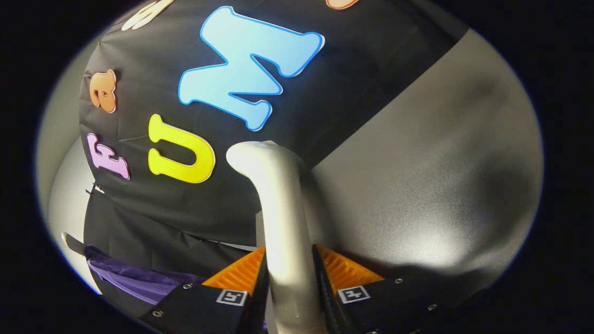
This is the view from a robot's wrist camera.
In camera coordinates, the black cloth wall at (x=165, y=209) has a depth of 71cm.
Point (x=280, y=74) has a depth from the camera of 36cm.
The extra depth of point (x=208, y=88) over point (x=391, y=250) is 26cm.
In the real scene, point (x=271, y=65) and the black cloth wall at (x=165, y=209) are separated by 91cm, point to point.
